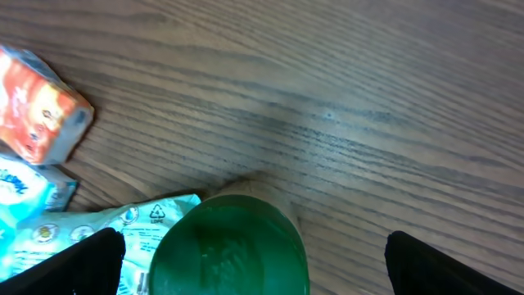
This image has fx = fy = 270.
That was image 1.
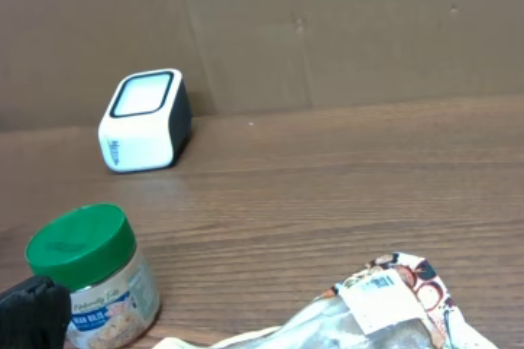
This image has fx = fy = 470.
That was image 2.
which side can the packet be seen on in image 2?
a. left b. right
b. right

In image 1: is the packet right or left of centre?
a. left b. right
a. left

